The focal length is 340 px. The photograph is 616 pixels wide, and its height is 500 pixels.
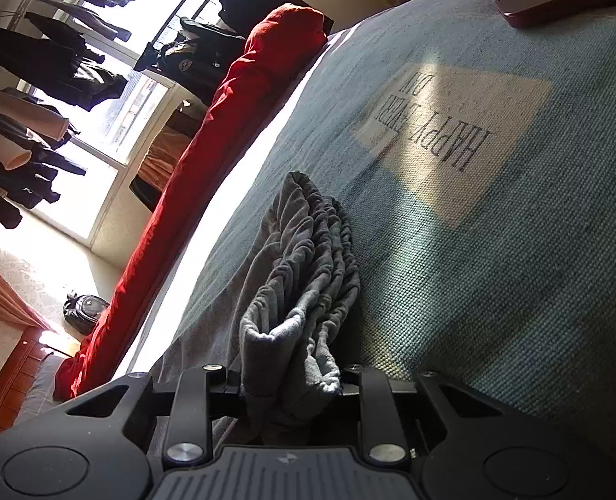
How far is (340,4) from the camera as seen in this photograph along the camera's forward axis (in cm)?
202.2

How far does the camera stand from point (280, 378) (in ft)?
0.292

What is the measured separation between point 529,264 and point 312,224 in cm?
8.4

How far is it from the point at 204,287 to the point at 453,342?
0.932 feet

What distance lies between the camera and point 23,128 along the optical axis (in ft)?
4.599

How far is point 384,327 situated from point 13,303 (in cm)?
219.8

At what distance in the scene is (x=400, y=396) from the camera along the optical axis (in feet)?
0.259

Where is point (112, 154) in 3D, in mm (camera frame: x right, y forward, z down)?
(-1531, 2339, -793)

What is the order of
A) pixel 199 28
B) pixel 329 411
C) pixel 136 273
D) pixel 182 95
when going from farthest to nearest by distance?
pixel 182 95 → pixel 199 28 → pixel 136 273 → pixel 329 411

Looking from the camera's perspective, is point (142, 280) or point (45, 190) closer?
point (142, 280)

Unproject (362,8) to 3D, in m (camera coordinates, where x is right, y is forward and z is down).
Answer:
(0.425, 2.042, -1.772)

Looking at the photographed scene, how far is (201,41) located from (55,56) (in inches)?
34.21

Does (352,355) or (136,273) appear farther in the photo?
(136,273)

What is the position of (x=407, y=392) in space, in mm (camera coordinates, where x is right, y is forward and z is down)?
(26, 79, 35)

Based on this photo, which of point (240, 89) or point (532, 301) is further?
point (240, 89)

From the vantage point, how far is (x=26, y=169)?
162.8cm

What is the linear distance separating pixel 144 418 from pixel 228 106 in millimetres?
842

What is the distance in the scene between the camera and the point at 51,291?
6.305 feet

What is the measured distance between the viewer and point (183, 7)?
1458mm

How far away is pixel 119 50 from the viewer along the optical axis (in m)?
1.927

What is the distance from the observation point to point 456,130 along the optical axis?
0.450 feet

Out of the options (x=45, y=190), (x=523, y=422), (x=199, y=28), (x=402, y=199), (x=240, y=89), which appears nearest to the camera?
(x=523, y=422)

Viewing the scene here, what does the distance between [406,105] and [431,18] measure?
147mm
